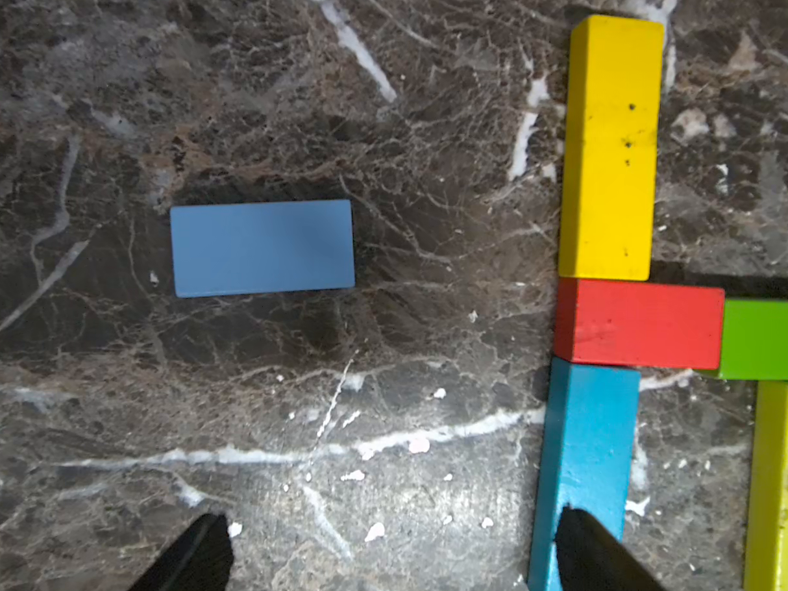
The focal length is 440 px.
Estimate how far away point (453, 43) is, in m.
0.167
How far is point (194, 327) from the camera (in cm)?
16.1
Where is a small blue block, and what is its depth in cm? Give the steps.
Location: (263, 248)
Endpoints: (171, 252), (353, 243)
Apparent size = sqrt((353 - 171)**2 + (252 - 243)**2) = 182 px
True size ~ 6.0 cm
Distance = focal length * true size / apparent size = 440 * 6.0 / 182 = 14.5 cm
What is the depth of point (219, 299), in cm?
16.2
